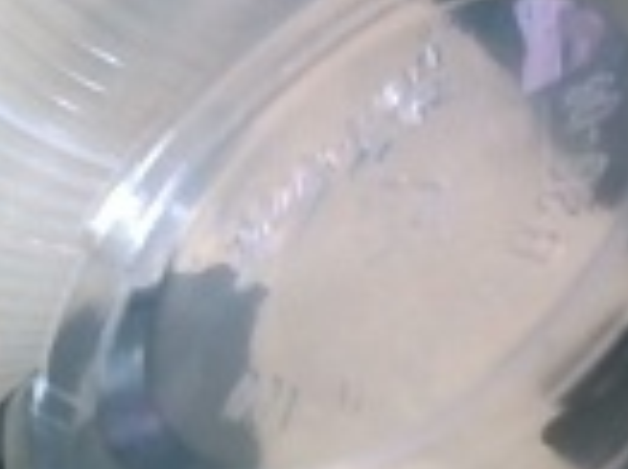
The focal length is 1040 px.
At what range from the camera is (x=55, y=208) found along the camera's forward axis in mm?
175

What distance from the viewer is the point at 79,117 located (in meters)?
0.17

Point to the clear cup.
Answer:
(544, 404)

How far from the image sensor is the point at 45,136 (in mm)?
166

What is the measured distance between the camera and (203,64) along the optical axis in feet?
0.55

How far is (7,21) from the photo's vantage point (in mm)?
158
